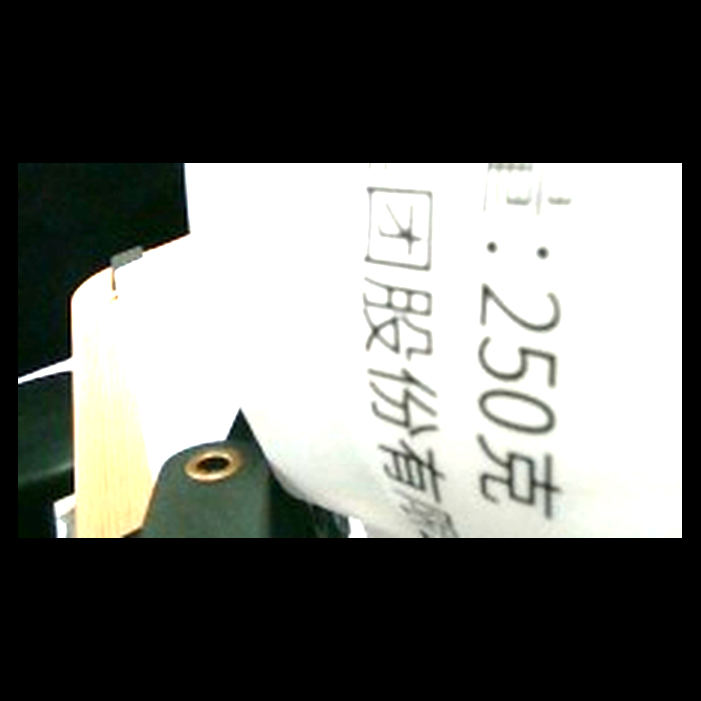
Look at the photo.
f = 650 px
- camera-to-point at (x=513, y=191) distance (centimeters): 5
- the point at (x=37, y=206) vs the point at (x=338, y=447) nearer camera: point at (x=338, y=447)
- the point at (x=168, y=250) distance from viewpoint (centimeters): 38
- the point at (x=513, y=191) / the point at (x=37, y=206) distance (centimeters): 111
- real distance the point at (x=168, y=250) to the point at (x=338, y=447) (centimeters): 33
